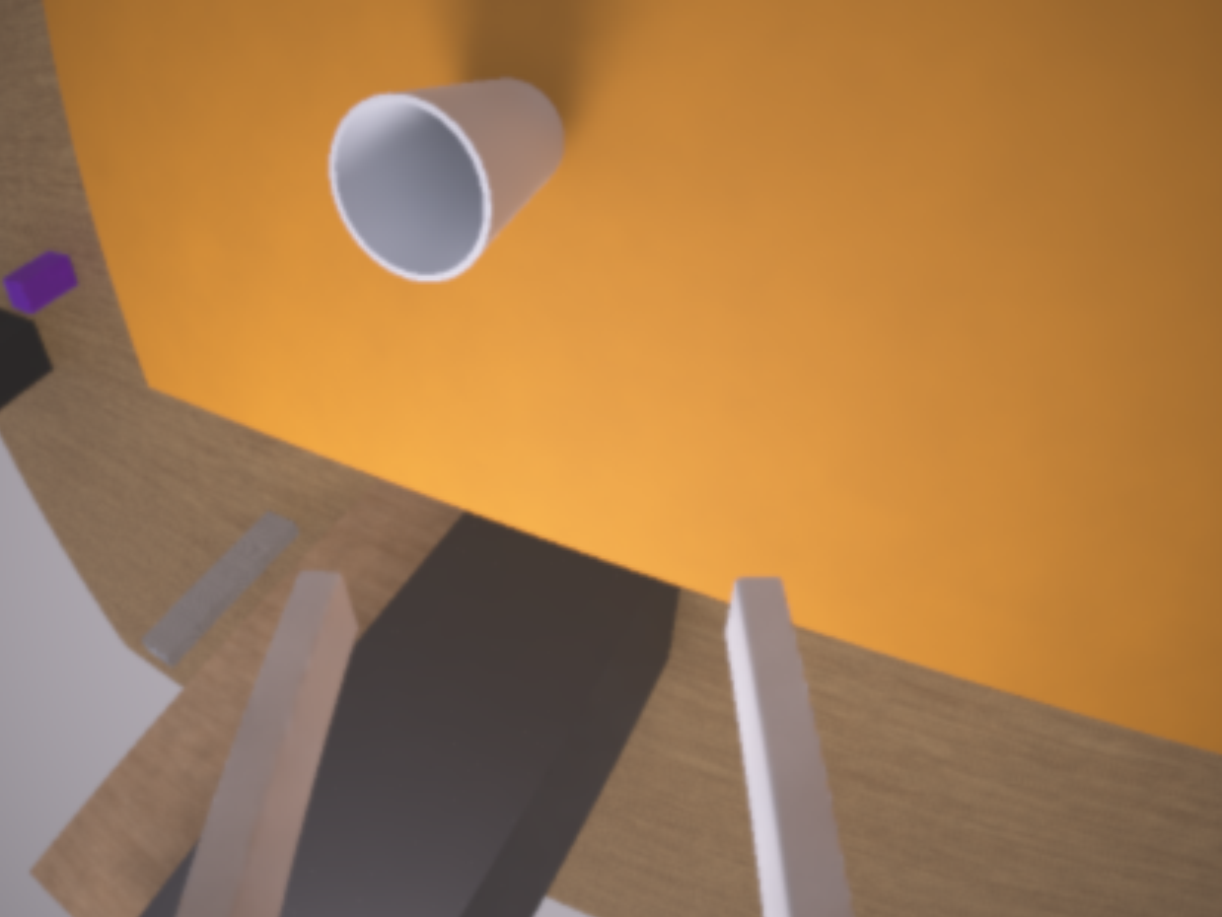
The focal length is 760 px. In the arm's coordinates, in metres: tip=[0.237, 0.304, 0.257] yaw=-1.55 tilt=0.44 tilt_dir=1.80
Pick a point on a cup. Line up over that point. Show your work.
Cup: pixel (430, 176)
Going straight down, the gripper lands at: (825, 165)
Gap right in the image ≈ -0.177 m
Gap up in the image ≈ -0.022 m
Image right, in the arm's axes = (cos(yaw), sin(yaw)) = (cos(-1.55), sin(-1.55)) = (0.021, -1.000)
Image up, in the arm's axes = (-sin(yaw), cos(yaw)) = (1.000, 0.021)
Move = gap right × image right + gap up × image up = -0.177 × (0.021, -1.000) + (-0.022) × (1.000, 0.021) = (-0.026, 0.177) m
Target = tip + move = (0.237, 0.304) + (-0.026, 0.177) = (0.211, 0.481) m
Distance to move = √((-0.026)² + 0.177²) = 0.179 m
Lined up to begin with (within 0.02 m)? 0.179 ≥ 0.02, so no
